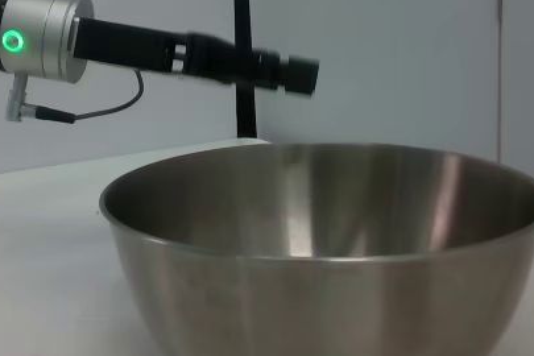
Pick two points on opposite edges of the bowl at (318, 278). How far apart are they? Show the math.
Physical span ~ 18.0 cm
Opposite edges: (127, 279), (525, 279)
Span in the image = 525 - 127 = 398 px
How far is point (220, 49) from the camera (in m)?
0.501
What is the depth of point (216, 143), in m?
0.996
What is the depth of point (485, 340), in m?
0.357
